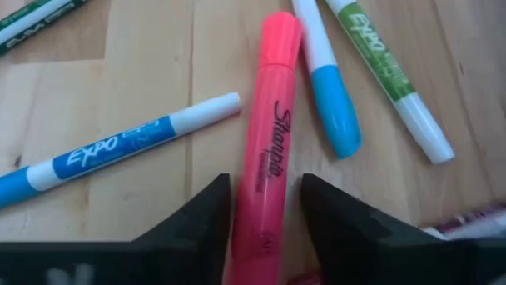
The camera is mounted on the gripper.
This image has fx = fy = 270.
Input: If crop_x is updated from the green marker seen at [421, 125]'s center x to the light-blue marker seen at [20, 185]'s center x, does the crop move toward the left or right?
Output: left
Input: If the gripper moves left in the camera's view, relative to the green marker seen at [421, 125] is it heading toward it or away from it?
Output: away from it
